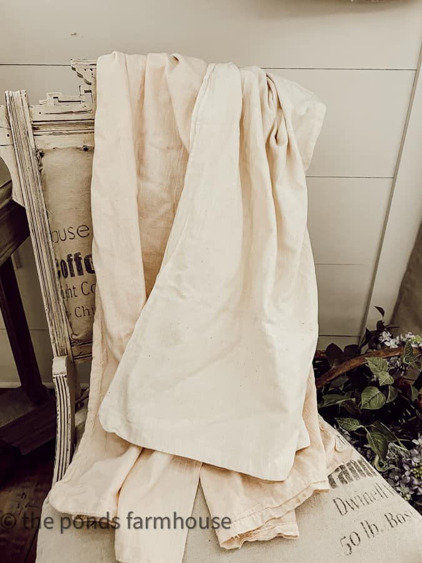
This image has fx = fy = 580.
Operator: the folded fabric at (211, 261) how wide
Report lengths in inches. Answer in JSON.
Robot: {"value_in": 14}
